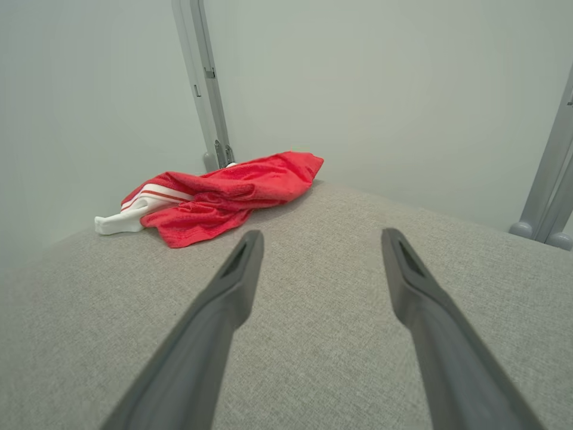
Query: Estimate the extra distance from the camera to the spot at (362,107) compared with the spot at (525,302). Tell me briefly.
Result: Around 464 millimeters, I think.
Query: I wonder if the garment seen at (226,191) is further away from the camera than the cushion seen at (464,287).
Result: Yep.
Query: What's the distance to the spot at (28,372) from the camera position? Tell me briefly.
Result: I'd estimate 245 millimeters.
